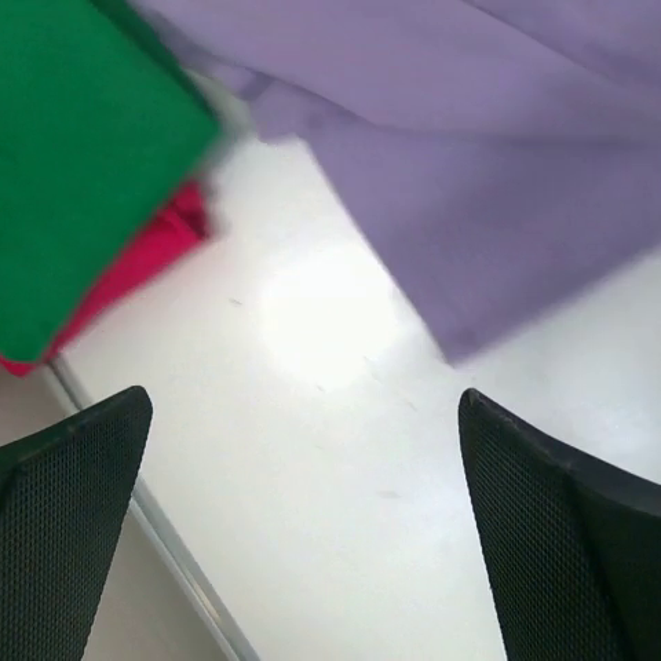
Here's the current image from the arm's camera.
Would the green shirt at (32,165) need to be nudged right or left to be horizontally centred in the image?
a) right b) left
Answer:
a)
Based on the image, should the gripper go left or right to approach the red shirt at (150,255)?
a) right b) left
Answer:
b)
